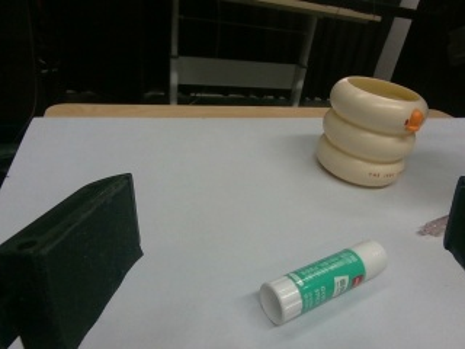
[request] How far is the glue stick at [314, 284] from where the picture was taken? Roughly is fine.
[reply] 19 cm
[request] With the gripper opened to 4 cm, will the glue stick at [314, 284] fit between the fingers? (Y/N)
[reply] Y
